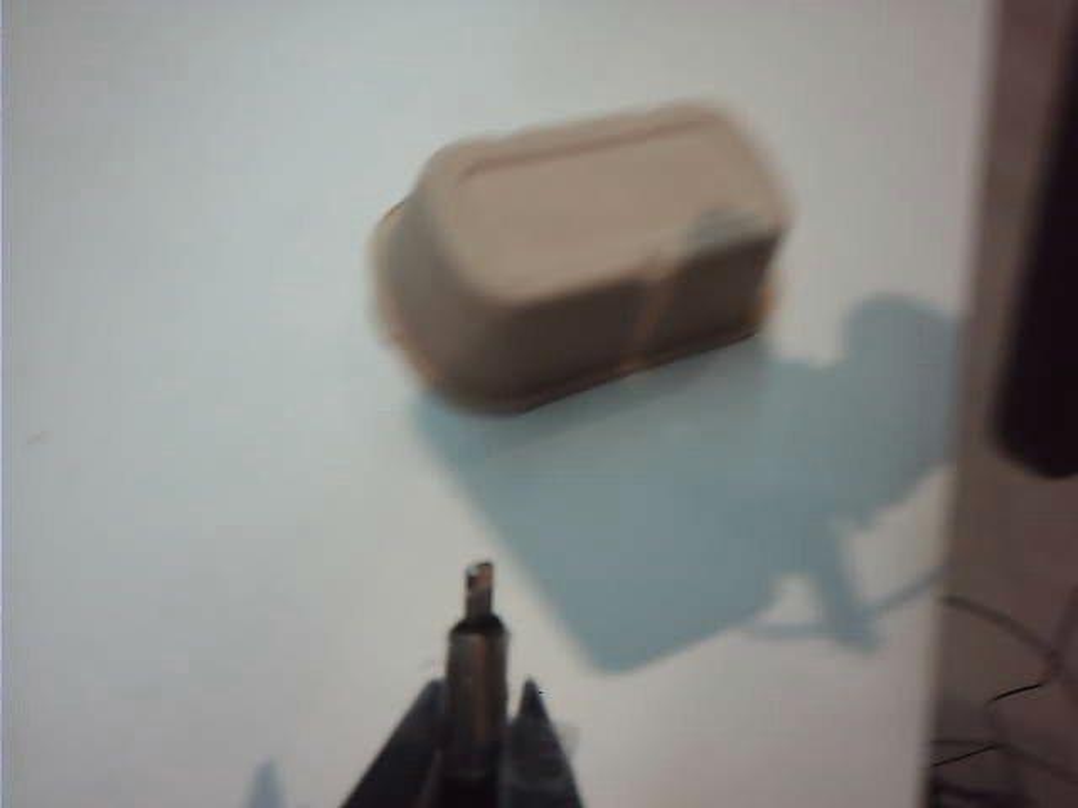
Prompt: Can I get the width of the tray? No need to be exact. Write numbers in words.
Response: one hundred eight millimetres

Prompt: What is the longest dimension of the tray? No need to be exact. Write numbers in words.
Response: one hundred seventy-five millimetres

